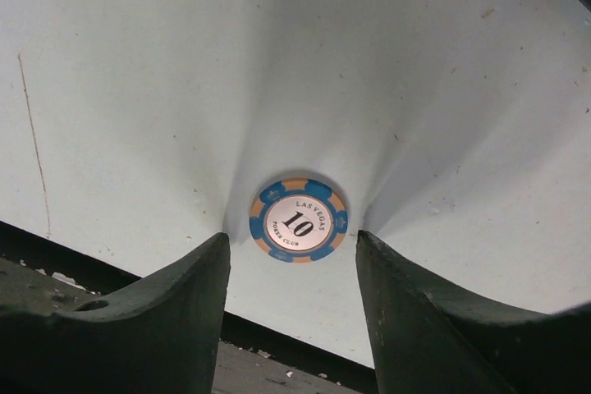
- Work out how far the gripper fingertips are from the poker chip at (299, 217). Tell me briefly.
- From the fingertips, the distance to the poker chip at (299, 217) comes to 1.1 centimetres.
